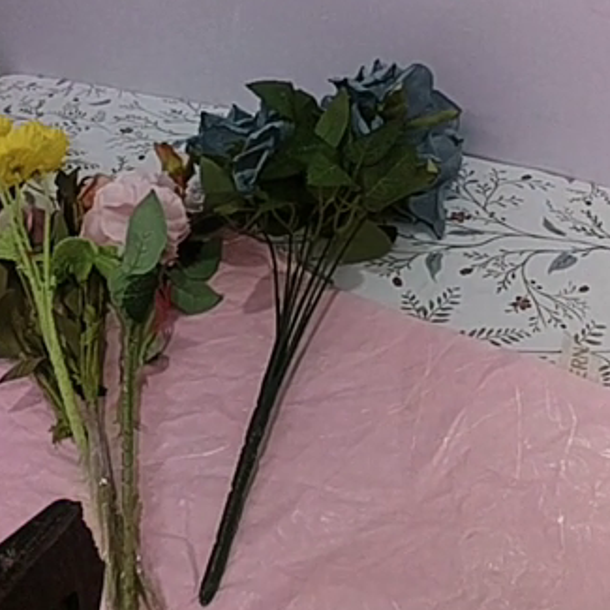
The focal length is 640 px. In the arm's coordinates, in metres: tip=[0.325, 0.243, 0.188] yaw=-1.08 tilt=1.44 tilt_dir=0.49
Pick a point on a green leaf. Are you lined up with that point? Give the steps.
Green leaf: pixel (333, 126)
Spot straight below the gripper: below the image
Offset right in the image ≈ -0.015 m
Offset up in the image ≈ 0.355 m
Image right, in the arm's axes = (cos(yaw), sin(yaw)) = (cos(-1.08), sin(-1.08)) = (0.471, -0.882)
Image up, in the arm's axes = (-sin(yaw), cos(yaw)) = (0.882, 0.471)
Move = offset right × image right + offset up × image up = -0.015 × (0.471, -0.882) + 0.355 × (0.882, 0.471) = (0.306, 0.180) m
New position = tip + move = (0.325, 0.243) + (0.306, 0.180) = (0.631, 0.423) m
Length of the move = √(0.306² + 0.180²) = 0.355 m
Lined up (within 0.02 m)? 0.355 ≥ 0.02, so no
